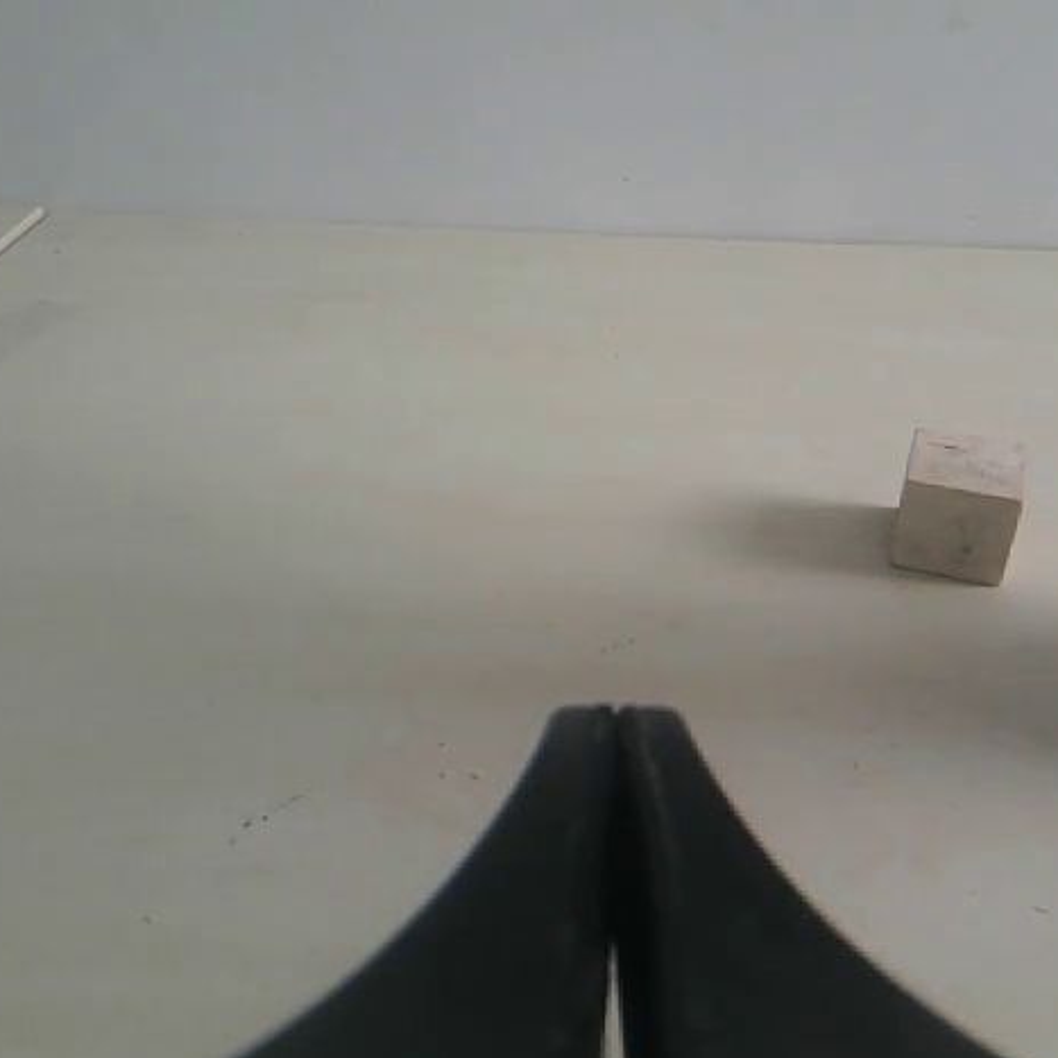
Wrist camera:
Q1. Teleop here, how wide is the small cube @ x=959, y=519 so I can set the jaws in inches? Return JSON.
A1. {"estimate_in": 1.6}

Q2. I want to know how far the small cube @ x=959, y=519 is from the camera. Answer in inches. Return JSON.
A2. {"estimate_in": 15.7}

